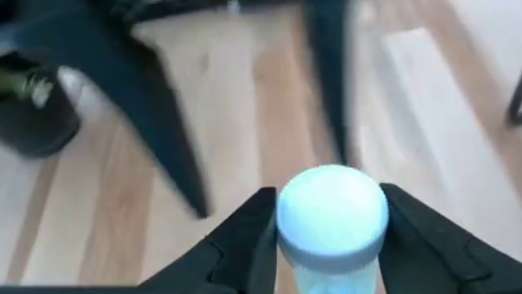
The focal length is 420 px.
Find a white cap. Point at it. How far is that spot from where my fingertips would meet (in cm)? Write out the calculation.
Where the fingertips would meet: at (323, 205), depth ≈ 10.9 cm
White cap: at (333, 206), depth ≈ 9.3 cm
Forward = object depth − fingertip depth = 9.3 − 10.9 = -1.6 cm
Right of the fingertips ≈ 0.1 cm
Down from the fingertips ≈ -0.2 cm
Total distance = √(forward² + right² + down²) = √((-1.6)² + 0.1² + (-0.2)²) = 1.6 cm
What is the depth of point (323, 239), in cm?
8.7
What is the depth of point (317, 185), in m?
0.10
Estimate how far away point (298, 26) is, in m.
0.44
